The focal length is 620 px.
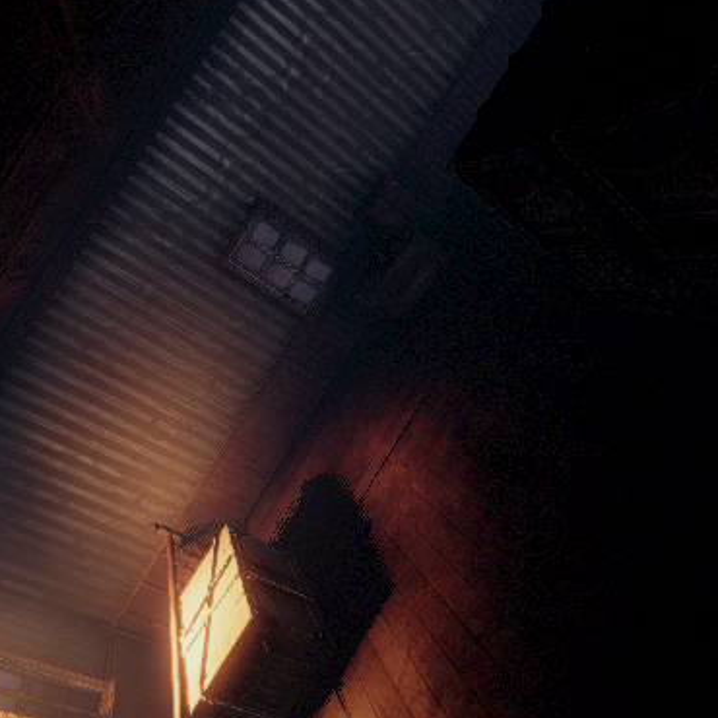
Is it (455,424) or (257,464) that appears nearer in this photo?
(455,424)

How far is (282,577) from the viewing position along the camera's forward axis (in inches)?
257

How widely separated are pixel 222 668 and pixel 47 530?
15.7ft

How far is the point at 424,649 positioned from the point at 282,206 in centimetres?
651

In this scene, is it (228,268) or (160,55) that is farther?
(228,268)

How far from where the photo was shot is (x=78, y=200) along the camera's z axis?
7.51m

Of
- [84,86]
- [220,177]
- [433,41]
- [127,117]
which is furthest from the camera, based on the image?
[433,41]

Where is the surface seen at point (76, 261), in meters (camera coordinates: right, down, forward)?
(-3.59, -1.21, 8.50)

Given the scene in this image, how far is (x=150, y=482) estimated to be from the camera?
913 cm

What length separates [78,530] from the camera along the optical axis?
29.3ft

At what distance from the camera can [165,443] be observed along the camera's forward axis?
9.12 metres

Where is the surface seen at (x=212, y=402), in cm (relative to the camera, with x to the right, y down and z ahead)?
(-209, 67, 923)

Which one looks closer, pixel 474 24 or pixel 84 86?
pixel 84 86

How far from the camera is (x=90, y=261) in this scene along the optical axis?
8.54 meters

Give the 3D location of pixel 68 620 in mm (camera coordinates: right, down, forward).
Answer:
(-4069, 3724, 8919)

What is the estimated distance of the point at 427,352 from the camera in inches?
288

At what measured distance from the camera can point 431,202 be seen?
9.73 m

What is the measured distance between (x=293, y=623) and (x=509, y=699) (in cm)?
252

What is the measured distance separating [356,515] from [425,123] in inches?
239

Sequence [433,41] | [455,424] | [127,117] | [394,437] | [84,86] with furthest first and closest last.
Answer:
[433,41] > [127,117] > [394,437] > [455,424] > [84,86]

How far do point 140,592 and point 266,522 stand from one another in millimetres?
2329

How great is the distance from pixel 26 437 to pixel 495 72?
8.53 meters

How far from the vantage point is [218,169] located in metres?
8.84
